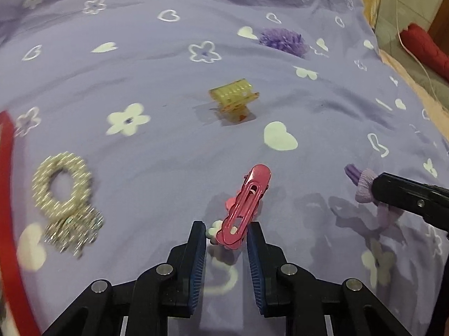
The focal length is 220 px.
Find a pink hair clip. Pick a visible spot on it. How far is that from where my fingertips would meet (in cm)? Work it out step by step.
Where the fingertips would meet: pixel (225, 230), depth ≈ 13.1 cm
Pink hair clip: pixel (256, 184), depth ≈ 13.6 cm
Ahead = object depth - fingertip depth = 13.6 - 13.1 = 0.5 cm
Right of the fingertips ≈ 1.9 cm
Down from the fingertips ≈ -2.8 cm
Straight-line distance = √(ahead² + right² + down²) = √(0.5² + 1.9² + (-2.8)²) = 3.4 cm
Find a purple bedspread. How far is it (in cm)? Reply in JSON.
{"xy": [103, 45], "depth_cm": 23.4}
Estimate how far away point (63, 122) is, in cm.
17.5
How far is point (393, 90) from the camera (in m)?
0.44
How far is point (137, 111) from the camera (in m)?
0.19
